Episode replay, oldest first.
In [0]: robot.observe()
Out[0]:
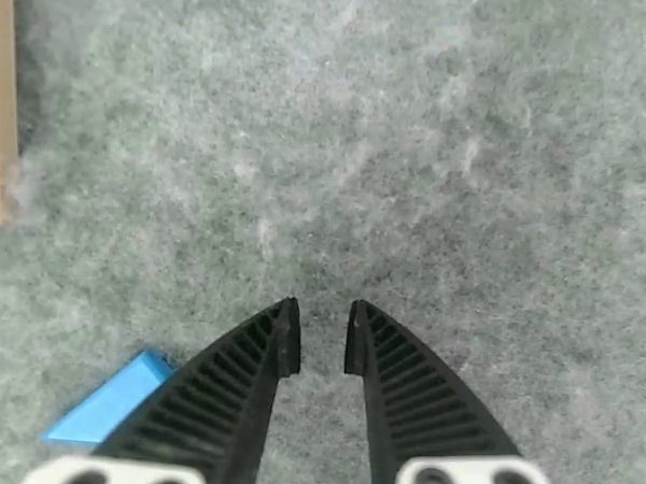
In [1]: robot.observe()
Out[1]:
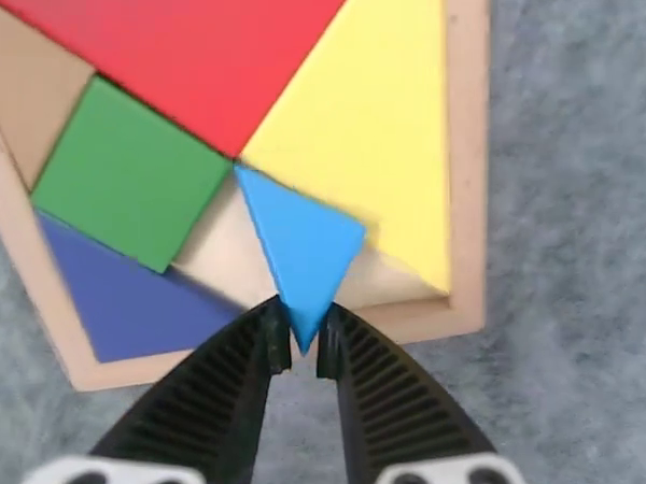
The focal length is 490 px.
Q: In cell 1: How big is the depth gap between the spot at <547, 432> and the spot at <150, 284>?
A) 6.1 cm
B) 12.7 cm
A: A) 6.1 cm
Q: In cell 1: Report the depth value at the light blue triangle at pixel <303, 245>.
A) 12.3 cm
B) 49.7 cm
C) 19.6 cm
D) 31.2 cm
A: A) 12.3 cm
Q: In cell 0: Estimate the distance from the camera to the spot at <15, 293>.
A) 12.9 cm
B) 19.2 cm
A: A) 12.9 cm
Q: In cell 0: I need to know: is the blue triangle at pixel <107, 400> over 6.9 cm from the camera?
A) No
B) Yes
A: B) Yes
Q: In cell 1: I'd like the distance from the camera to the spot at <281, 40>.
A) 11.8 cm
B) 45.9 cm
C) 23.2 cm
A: A) 11.8 cm
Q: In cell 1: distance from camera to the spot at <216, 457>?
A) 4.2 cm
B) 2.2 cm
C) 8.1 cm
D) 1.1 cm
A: C) 8.1 cm
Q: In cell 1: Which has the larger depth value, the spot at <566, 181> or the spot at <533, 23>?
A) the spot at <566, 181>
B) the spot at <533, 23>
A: A) the spot at <566, 181>
